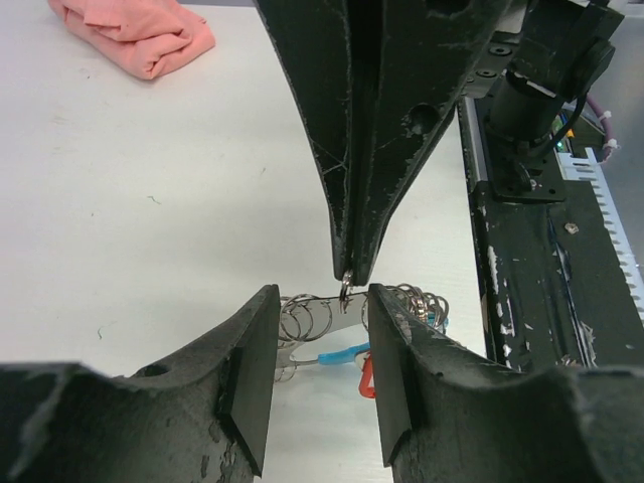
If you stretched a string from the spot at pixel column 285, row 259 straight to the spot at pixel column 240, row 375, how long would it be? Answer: Approximately 268 mm
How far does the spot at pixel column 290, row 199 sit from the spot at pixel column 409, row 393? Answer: Approximately 320 mm
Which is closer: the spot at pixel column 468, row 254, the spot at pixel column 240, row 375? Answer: The spot at pixel column 240, row 375
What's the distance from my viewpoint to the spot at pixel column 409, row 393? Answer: Approximately 75 mm
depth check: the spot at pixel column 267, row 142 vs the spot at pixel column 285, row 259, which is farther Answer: The spot at pixel column 267, row 142
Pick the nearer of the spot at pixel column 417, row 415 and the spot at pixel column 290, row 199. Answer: The spot at pixel column 417, row 415
